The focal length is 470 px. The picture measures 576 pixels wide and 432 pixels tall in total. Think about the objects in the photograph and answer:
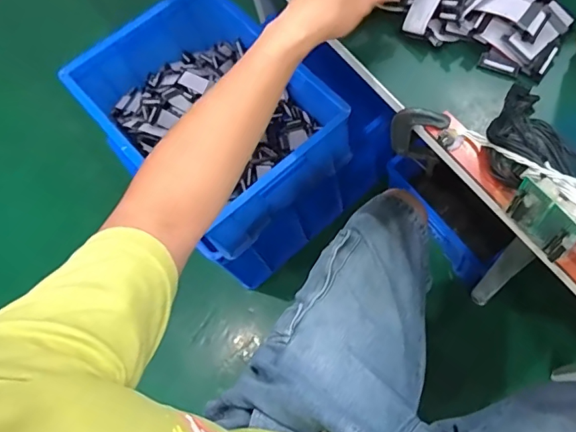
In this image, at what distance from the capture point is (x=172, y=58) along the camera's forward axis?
111.8 centimetres

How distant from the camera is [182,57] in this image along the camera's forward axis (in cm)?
112.5

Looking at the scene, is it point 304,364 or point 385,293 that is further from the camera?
point 385,293

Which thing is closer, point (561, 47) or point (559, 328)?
point (561, 47)

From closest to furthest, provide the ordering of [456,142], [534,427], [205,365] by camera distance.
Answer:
[456,142]
[534,427]
[205,365]

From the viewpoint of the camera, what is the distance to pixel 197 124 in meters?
0.467

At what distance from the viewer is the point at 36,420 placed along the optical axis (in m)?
0.246

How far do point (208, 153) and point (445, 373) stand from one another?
0.879m

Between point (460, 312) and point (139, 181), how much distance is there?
0.904 metres

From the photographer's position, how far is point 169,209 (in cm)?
45.3

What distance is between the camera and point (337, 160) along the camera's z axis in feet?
3.170

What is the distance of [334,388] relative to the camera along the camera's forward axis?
20.87 inches

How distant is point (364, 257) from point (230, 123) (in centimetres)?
28.6

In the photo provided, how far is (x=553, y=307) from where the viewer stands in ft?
3.341

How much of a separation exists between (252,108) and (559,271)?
33.5 cm

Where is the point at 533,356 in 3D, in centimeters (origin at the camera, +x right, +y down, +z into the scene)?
(58.4, 33.5, 102.5)

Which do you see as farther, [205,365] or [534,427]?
[205,365]

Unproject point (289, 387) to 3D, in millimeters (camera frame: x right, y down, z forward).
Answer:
(4, 190, 518)

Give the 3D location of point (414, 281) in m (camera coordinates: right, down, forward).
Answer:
(0.184, 0.094, 0.649)

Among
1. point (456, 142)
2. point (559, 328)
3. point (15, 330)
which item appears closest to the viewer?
point (15, 330)

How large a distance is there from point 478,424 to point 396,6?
21.30 inches

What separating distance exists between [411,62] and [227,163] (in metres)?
0.236

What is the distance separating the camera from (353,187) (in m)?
1.208
